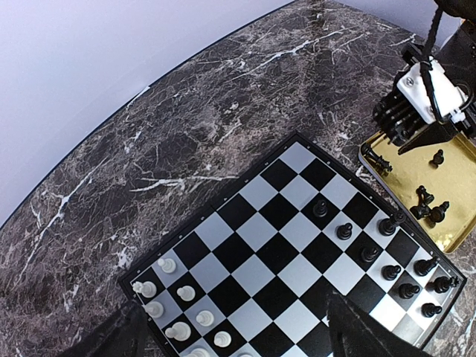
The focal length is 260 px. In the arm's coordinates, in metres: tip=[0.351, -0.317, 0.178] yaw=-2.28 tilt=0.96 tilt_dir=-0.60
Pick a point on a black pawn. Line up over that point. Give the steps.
Black pawn: pixel (407, 290)
Spot straight below the gripper: (261, 315)
Offset right in the image ≈ 0.146 m
Offset up in the image ≈ 0.003 m
Image right, in the arm's axes = (cos(yaw), sin(yaw)) = (cos(-2.28), sin(-2.28)) = (-0.651, -0.759)
Image up, in the arm's axes = (-sin(yaw), cos(yaw)) = (0.759, -0.651)
Move = offset right · image right + offset up · image up = 0.146 · (-0.651, -0.759) + 0.003 · (0.759, -0.651) = (-0.093, -0.113) m
Goal = tip + move = (0.351, -0.317) + (-0.093, -0.113) = (0.258, -0.430) m
Distance to move = √((-0.093)² + (-0.113)²) = 0.146 m
Lined up already (within 0.02 m)? 0.146 ≥ 0.02, so no
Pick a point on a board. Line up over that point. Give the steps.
Board: pixel (263, 263)
Spot straight below the gripper: (261, 315)
Offset right in the image ≈ 0.003 m
Offset up in the image ≈ 0.052 m
Image right, in the arm's axes = (cos(yaw), sin(yaw)) = (cos(-2.28), sin(-2.28)) = (-0.651, -0.759)
Image up, in the arm's axes = (-sin(yaw), cos(yaw)) = (0.759, -0.651)
Move = offset right · image right + offset up · image up = 0.003 · (-0.651, -0.759) + 0.052 · (0.759, -0.651) = (0.038, -0.036) m
Goal = tip + move = (0.351, -0.317) + (0.038, -0.036) = (0.389, -0.353) m
Distance to move = √(0.038² + (-0.036)²) = 0.052 m
Lined up already (within 0.02 m)? 0.052 ≥ 0.02, so no
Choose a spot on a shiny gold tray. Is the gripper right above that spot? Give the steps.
Shiny gold tray: pixel (451, 182)
Spot straight below the gripper: (261, 315)
Offset right in the image ≈ 0.262 m
Offset up in the image ≈ 0.120 m
Image right, in the arm's axes = (cos(yaw), sin(yaw)) = (cos(-2.28), sin(-2.28)) = (-0.651, -0.759)
Image up, in the arm's axes = (-sin(yaw), cos(yaw)) = (0.759, -0.651)
Move = offset right · image right + offset up · image up = 0.262 · (-0.651, -0.759) + 0.120 · (0.759, -0.651) = (-0.079, -0.277) m
Goal = tip + move = (0.351, -0.317) + (-0.079, -0.277) = (0.272, -0.594) m
Distance to move = √((-0.079)² + (-0.277)²) = 0.288 m
Lined up (within 0.02 m)? 0.288 ≥ 0.02, so no
